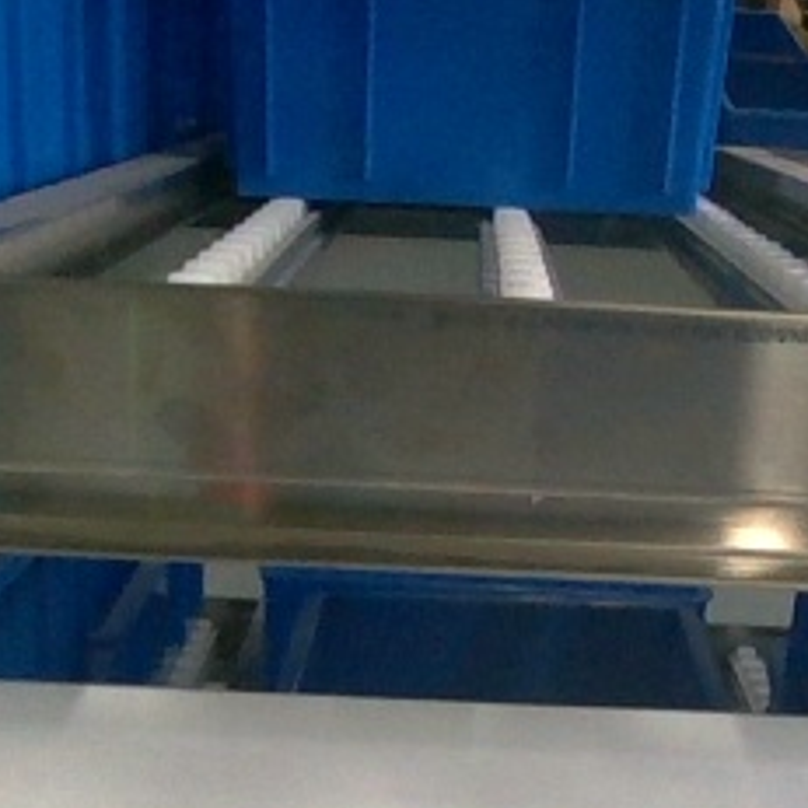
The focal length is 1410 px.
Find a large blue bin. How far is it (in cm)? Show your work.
Pixel: (603, 29)
Edges: (233, 56), (719, 79)
Size in the image = √((719 - 233)² + (79 - 56)²) = 487 px
Actual size ≈ 32.3 cm
Distance = focal length × actual size / size in the image = 1410 × 32.3 / 487 = 93.5 cm
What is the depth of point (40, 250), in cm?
61.8
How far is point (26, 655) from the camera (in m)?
0.905
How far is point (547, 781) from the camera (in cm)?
54.6
